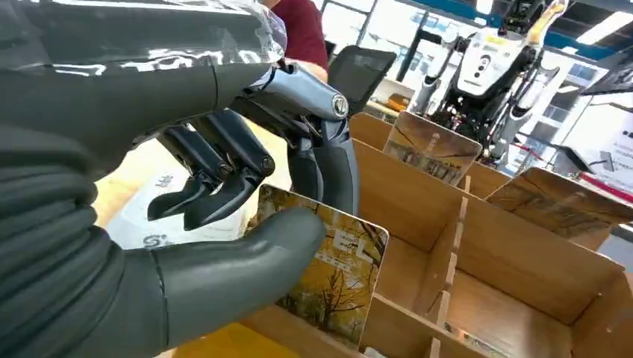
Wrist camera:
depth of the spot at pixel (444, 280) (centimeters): 15.5
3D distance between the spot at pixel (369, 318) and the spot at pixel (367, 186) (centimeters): 9.9
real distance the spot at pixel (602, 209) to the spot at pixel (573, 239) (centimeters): 3.8
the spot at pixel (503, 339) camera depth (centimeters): 17.9
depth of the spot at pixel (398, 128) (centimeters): 19.9
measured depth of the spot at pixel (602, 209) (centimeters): 15.8
